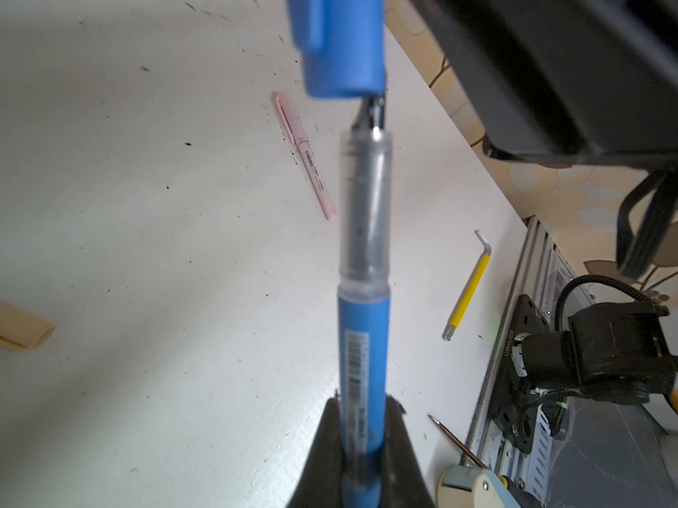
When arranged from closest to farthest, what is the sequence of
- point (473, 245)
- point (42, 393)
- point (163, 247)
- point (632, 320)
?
point (42, 393), point (163, 247), point (632, 320), point (473, 245)

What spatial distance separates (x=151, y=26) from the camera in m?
0.260

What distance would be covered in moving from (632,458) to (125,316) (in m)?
0.727

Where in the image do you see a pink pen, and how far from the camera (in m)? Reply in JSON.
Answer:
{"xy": [306, 153], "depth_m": 0.293}

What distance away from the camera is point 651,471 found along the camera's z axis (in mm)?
454

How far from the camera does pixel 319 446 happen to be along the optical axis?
0.237ft

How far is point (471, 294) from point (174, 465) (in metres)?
0.329

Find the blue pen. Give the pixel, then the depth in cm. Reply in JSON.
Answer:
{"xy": [363, 343], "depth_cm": 6.0}

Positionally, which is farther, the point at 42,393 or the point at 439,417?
the point at 439,417

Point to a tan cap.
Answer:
(3,327)

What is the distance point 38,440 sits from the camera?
0.509 ft

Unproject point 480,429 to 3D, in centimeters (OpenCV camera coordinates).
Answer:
(15.3, 17.7, 29.3)

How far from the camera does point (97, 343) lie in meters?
0.177

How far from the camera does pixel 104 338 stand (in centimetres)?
17.9

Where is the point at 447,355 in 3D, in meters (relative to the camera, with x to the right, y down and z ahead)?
(0.123, 0.106, 0.308)

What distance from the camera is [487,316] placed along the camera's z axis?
0.367 meters

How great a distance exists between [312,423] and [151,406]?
0.106 metres

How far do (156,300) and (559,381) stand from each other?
1.312 ft

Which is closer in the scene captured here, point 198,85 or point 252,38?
point 198,85

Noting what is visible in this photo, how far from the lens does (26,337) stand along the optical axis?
159 millimetres
